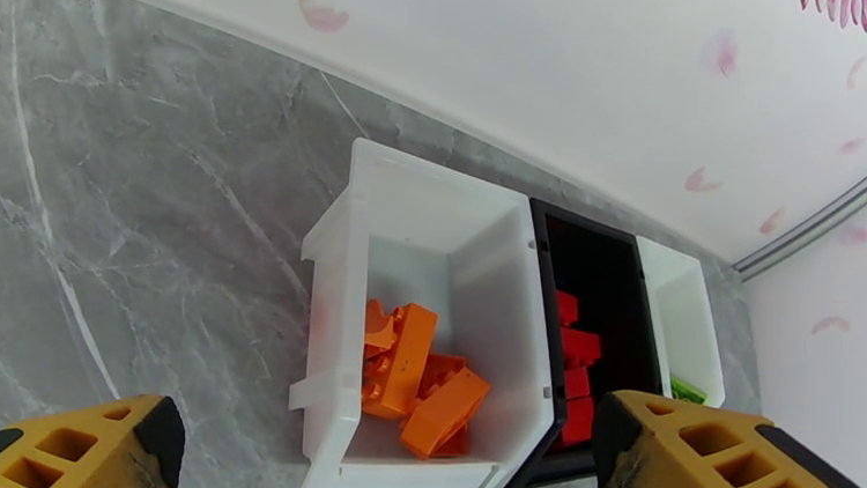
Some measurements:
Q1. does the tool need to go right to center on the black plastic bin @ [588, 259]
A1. Yes.

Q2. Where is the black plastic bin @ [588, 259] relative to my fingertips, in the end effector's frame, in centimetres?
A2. It's 15.5 cm right, 12.7 cm down and 23.0 cm forward.

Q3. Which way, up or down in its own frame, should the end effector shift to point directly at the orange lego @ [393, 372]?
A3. In the tool frame, pointing straight at the orange lego @ [393, 372] requires the gripper to move down.

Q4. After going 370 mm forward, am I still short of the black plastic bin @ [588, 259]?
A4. No.

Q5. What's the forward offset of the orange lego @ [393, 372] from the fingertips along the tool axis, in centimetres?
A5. Estimated 11.5 cm.

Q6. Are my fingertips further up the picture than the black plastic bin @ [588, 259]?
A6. No.

